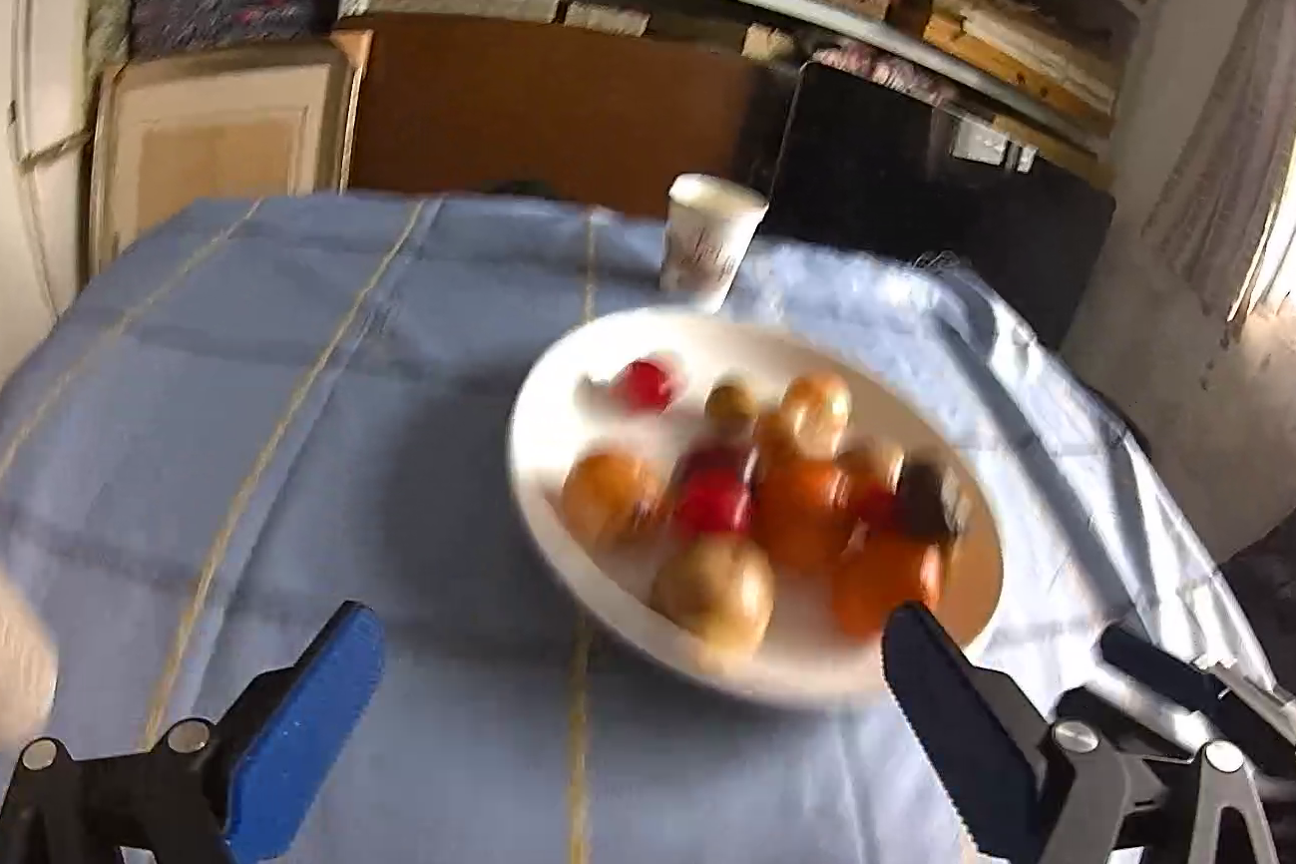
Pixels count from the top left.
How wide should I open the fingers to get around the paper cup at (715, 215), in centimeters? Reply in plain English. The real width of the paper cup at (715, 215) is roughly 6.1 cm.
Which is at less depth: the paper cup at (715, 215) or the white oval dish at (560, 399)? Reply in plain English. Between the paper cup at (715, 215) and the white oval dish at (560, 399), the one closer to the camera is the white oval dish.
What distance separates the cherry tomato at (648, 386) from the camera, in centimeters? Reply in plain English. The range from the camera to the cherry tomato at (648, 386) is 32.9 cm.
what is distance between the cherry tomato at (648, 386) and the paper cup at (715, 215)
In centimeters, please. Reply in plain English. The Euclidean distance from the cherry tomato at (648, 386) to the paper cup at (715, 215) measures 16.0 cm.
